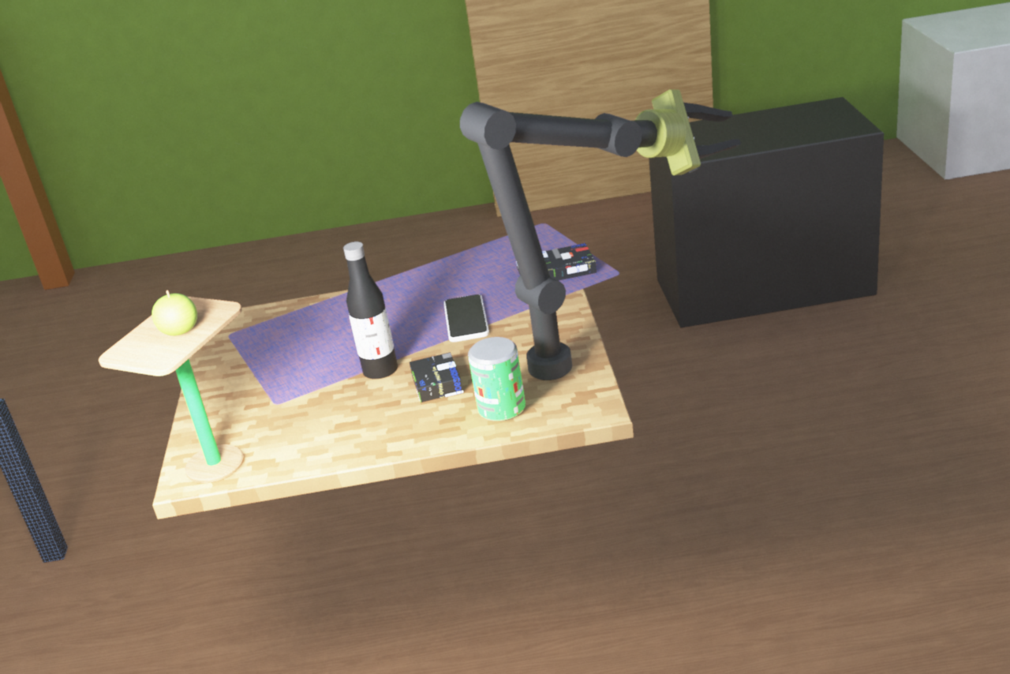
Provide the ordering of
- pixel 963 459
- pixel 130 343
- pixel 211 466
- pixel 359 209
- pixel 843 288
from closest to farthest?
pixel 130 343 → pixel 211 466 → pixel 963 459 → pixel 843 288 → pixel 359 209

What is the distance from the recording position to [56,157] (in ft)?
14.484

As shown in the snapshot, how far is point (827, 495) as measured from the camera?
114.07 inches

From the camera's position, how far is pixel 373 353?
186.6 centimetres

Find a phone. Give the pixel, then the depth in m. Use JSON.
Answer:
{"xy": [465, 318], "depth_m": 2.009}

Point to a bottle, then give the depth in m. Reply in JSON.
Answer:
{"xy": [368, 317], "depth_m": 1.832}

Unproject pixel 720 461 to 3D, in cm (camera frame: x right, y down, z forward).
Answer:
(57.7, 33.2, 306.8)

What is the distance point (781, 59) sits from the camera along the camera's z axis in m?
4.494

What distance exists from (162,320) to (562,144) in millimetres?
620

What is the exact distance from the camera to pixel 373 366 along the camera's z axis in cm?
187.9

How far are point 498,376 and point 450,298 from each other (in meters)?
0.411

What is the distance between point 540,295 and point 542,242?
51.7 cm

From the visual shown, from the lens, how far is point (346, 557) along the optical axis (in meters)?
2.932

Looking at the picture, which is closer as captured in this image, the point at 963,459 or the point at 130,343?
the point at 130,343

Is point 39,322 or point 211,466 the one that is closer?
point 211,466

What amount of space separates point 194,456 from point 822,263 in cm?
239.7

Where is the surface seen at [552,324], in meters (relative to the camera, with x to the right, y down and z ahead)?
(0.074, -0.019, 1.788)

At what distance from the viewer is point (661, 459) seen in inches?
122.31

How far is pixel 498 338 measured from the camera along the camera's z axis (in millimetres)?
1738
